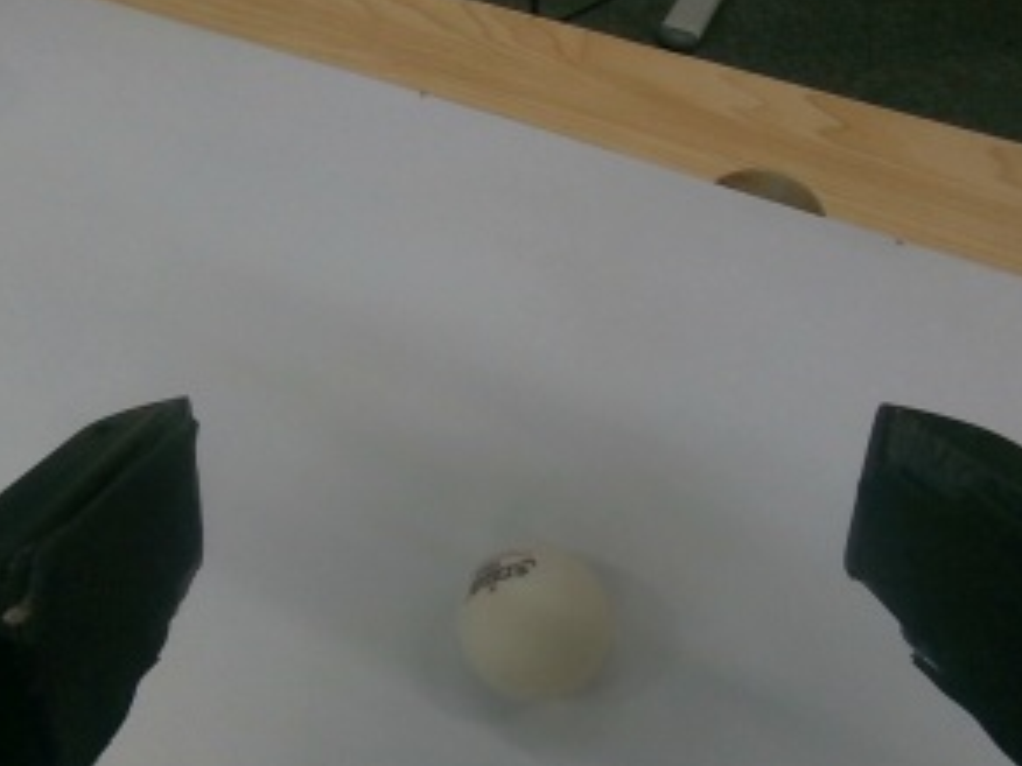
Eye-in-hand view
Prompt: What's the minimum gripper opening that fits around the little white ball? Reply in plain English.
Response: Measured across, the little white ball comes to 0.039 meters.

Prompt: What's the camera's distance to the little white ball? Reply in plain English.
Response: The little white ball is at a depth of 0.188 meters.

